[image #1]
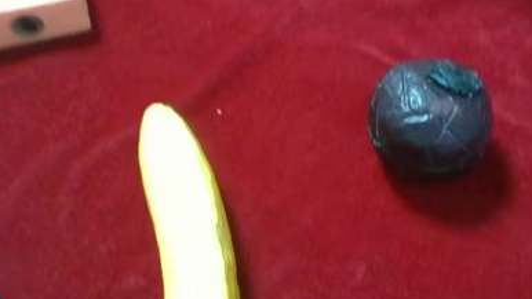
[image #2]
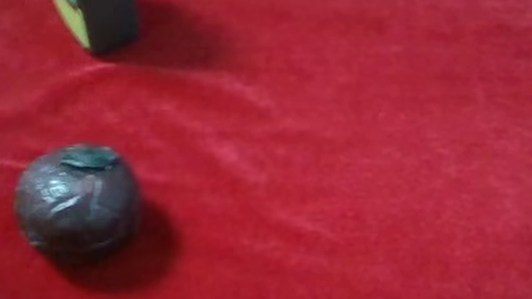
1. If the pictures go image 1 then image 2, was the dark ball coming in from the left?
no
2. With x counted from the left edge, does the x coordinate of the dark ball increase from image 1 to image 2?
no
